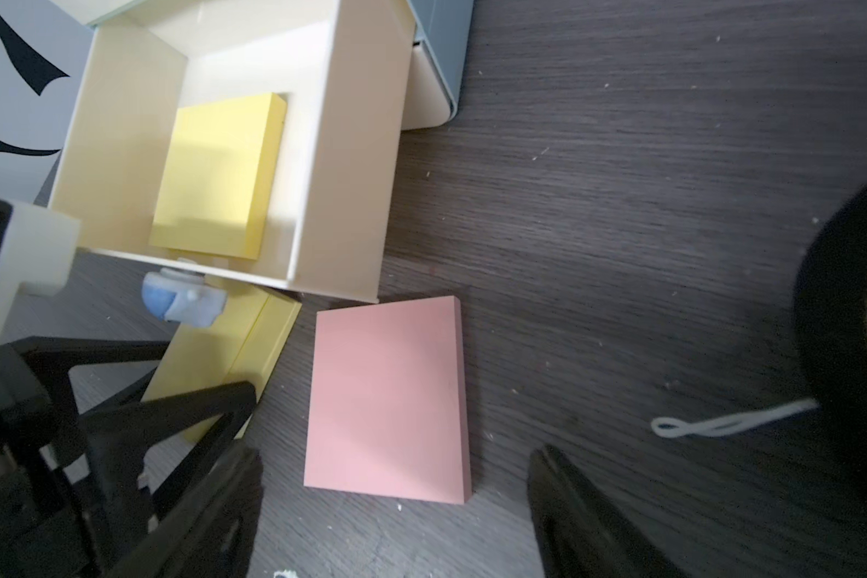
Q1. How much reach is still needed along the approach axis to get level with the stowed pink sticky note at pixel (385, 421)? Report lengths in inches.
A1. 2.0 inches

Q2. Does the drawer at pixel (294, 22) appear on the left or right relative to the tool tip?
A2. Left

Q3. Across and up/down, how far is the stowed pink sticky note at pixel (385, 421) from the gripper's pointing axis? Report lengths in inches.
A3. Left: 0.3 inches, down: 1.9 inches

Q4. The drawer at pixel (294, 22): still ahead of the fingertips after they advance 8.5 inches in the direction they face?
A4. No

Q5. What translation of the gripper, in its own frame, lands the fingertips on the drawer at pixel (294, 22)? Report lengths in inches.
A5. Left: 2.2 inches, up: 4.0 inches, forward: 6.0 inches

